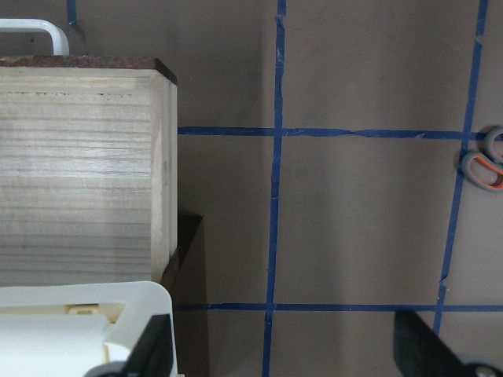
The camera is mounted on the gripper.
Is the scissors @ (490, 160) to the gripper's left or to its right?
right
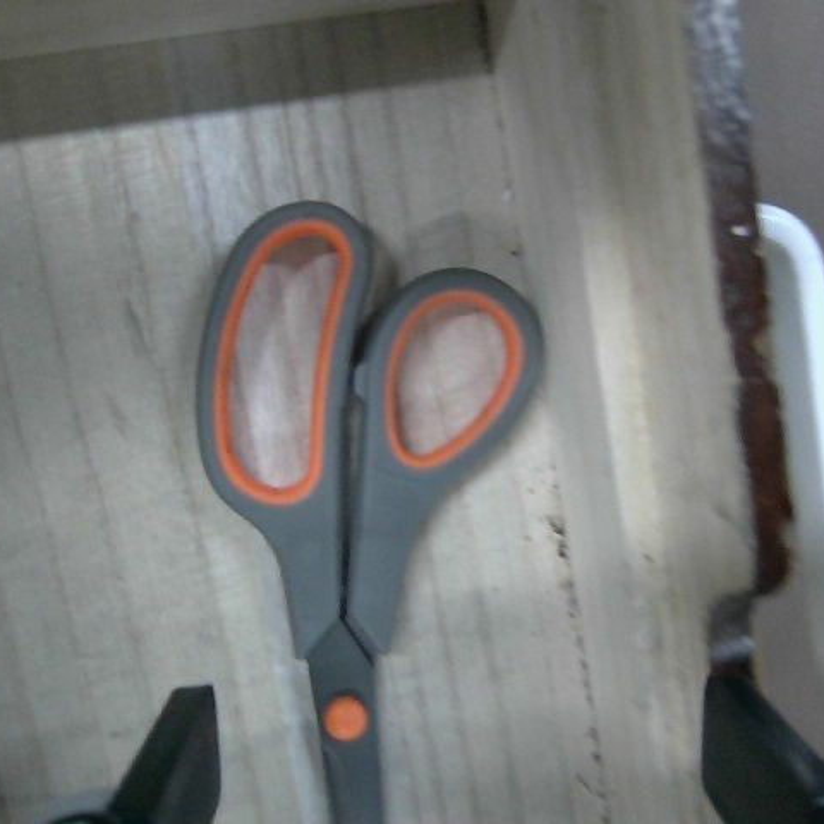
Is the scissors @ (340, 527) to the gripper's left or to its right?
left
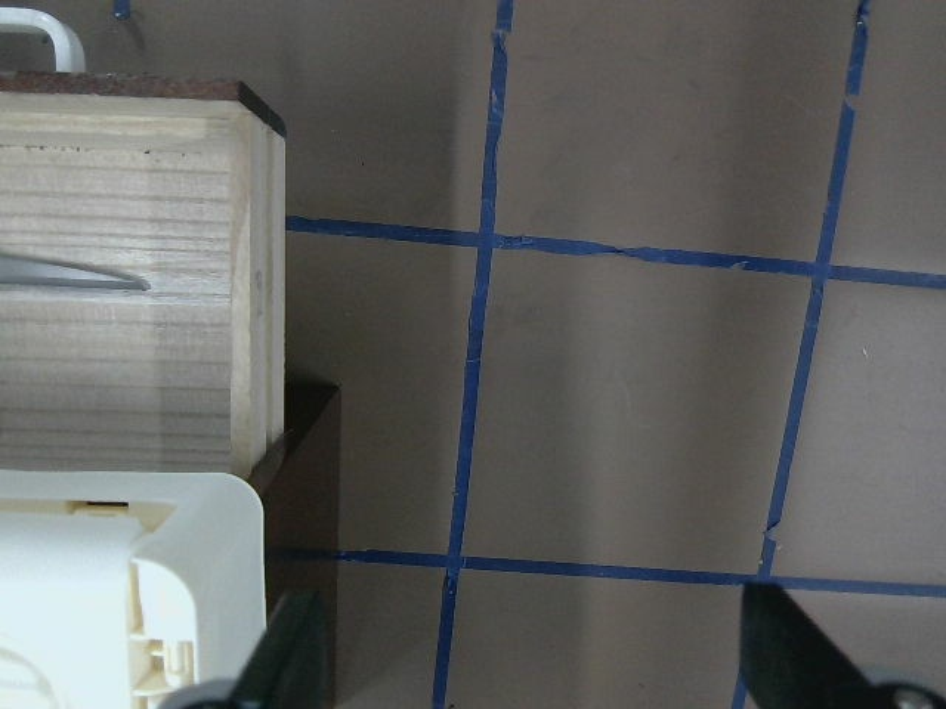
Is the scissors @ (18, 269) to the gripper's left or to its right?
left
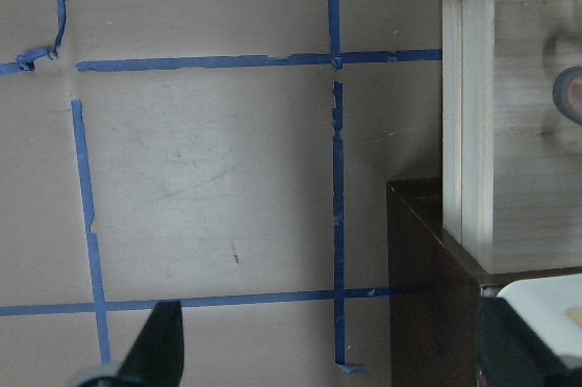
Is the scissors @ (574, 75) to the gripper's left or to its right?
right
